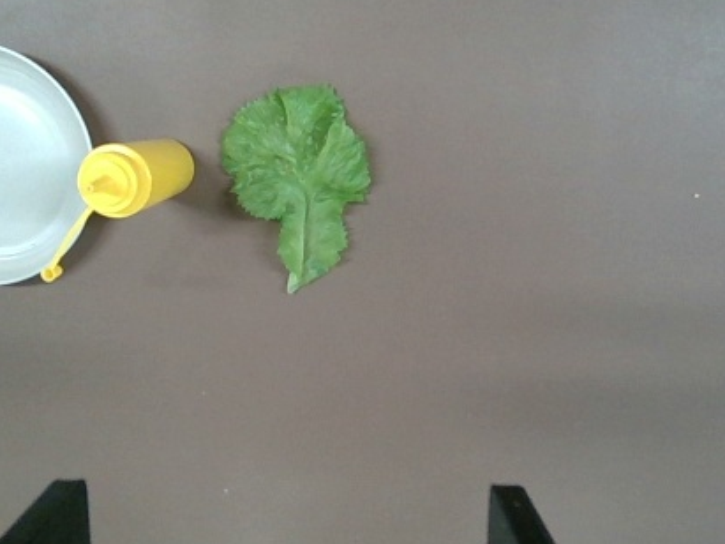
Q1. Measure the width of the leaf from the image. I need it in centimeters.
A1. 10.9

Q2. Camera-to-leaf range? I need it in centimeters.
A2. 55.5

